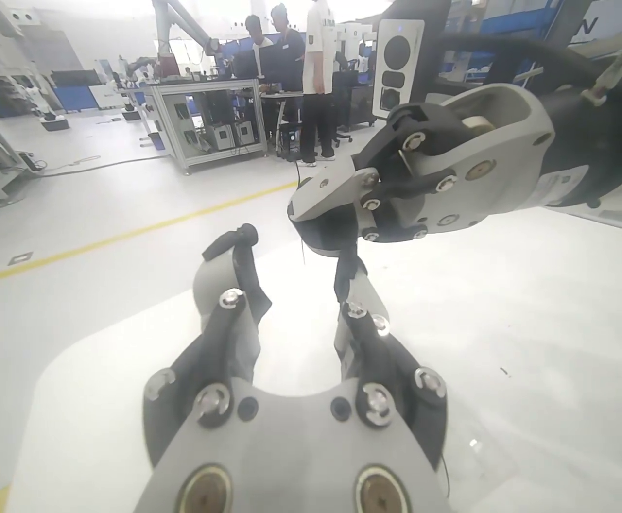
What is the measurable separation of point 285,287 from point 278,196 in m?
1.923

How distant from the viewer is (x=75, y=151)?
12.423 ft

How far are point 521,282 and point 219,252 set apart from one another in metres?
0.488

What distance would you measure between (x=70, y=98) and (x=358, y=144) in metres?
6.566

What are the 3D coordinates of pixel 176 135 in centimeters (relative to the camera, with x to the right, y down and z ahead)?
(-148.1, -144.0, 261.1)

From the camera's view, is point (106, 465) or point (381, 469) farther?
point (106, 465)

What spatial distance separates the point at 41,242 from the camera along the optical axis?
1.796m

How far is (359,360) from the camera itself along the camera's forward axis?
0.073 metres

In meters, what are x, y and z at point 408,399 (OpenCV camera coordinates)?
(0.033, 0.044, 0.065)

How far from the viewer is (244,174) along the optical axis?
2710 mm

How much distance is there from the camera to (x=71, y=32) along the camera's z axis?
4.186 m

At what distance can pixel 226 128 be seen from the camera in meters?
2.828

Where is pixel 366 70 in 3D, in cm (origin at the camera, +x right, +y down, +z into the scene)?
(125.0, -341.3, 401.7)

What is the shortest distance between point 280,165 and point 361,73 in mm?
2740

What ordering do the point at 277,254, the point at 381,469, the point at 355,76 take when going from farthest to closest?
the point at 355,76
the point at 277,254
the point at 381,469

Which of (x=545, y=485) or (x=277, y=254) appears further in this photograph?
(x=277, y=254)

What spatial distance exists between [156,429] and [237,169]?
3.122 m

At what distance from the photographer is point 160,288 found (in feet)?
4.386

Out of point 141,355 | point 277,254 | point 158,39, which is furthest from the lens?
point 158,39

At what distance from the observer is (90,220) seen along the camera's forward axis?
2.044 m

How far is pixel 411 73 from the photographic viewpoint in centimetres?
14.5

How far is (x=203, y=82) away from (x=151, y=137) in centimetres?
174.8

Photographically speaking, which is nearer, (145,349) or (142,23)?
(145,349)
